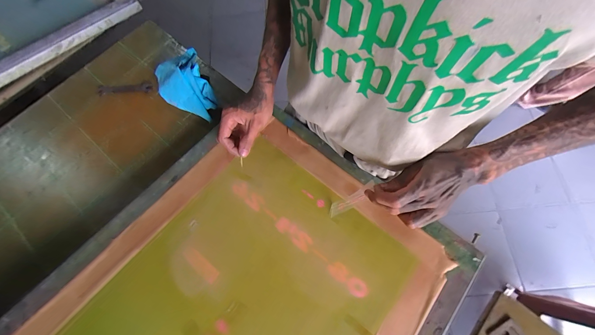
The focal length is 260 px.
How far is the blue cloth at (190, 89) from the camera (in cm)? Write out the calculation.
Edge pixels: (180, 55), (210, 122)
True size across the line of sight ≈ 15.7 cm
Size in pixels = √((210 − 180)² + (122 − 55)²) = 73 px
Distance = focal length × true size / size in pixels = 260 × 15.7 / 73 = 55.9 cm
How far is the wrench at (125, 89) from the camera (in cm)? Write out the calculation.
Edge pixels: (97, 89), (153, 86)
True size across the line of sight ≈ 12.5 cm
Size in pixels = √((153 − 97)² + (89 − 86)²) = 56 px
Distance = focal length × true size / size in pixels = 260 × 12.5 / 56 = 58.0 cm
